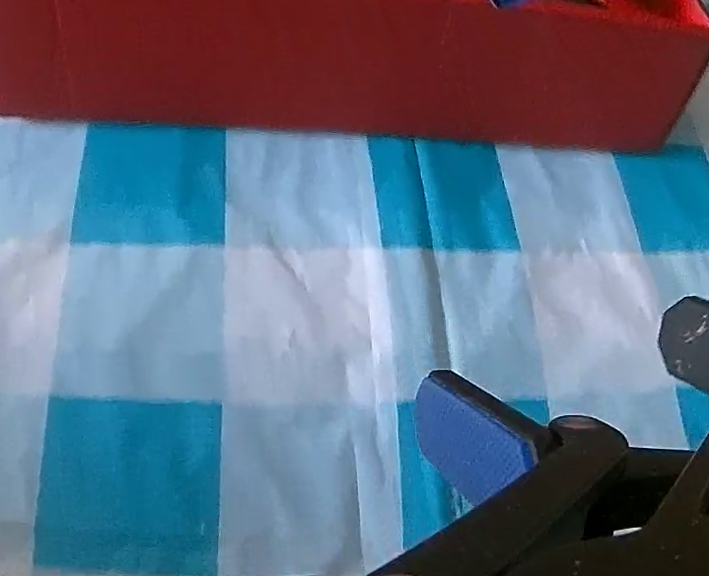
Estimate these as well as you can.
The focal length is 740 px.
Which has more distance from the camera: the spot at [476, 135] or the blue-and-white checked cloth at [145, 288]?
spot at [476, 135]
Estimate, in the real 3D scene, the distance from the blue-and-white checked cloth at [145, 288] to the spot at [405, 134]. Answer in cm.
12
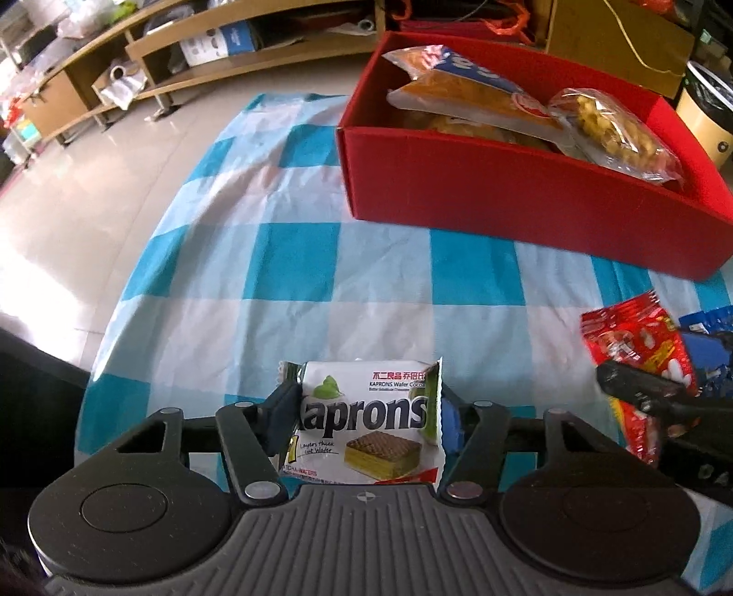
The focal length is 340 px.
Which has more distance from the camera: the red cardboard box at [504, 193] or the spot at [334, 243]?
spot at [334, 243]
Estimate, in the real 3D scene, the distance from the spot at [86, 236] to the red cardboard box at [504, 193]. Answer in cm.
96
